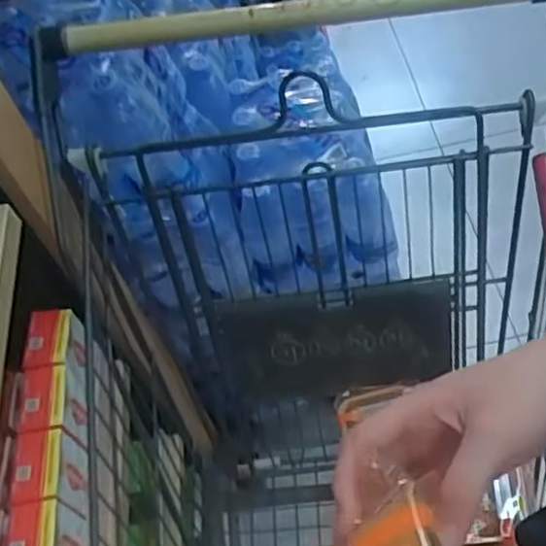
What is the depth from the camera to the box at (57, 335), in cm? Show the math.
Opposite edges: (26, 340), (84, 339)
Actual size across the view ≈ 5.9 cm
Size in pixels = √((84 − 26)² + (340 − 339)²) = 58 px
Focal length ≈ 700 px
Depth = focal length × actual size / size in pixels = 700 × 5.9 / 58 = 71.2 cm
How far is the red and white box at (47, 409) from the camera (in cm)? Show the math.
Opposite edges: (21, 373), (85, 443)
Actual size across the view ≈ 9.1 cm
Size in pixels = √((85 − 21)² + (443 − 373)²) = 95 px
Depth = focal length × actual size / size in pixels = 700 × 9.1 / 95 = 67.1 cm
